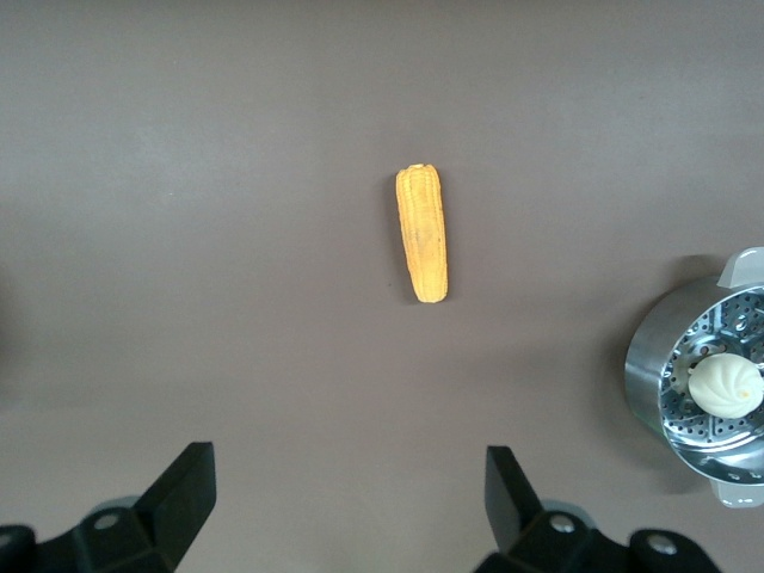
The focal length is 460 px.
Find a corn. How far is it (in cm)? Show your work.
Location: (418, 184)
Opposite edges: (415, 165), (430, 301)
Apparent span = √((430 − 415)² + (301 − 165)²) = 137 px
True span ≈ 15.2 cm
Depth = focal length × true span / apparent span = 460 × 15.2 / 137 = 51.0 cm
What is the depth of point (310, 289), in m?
0.565
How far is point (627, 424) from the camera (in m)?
0.599
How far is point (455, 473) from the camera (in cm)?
60.9
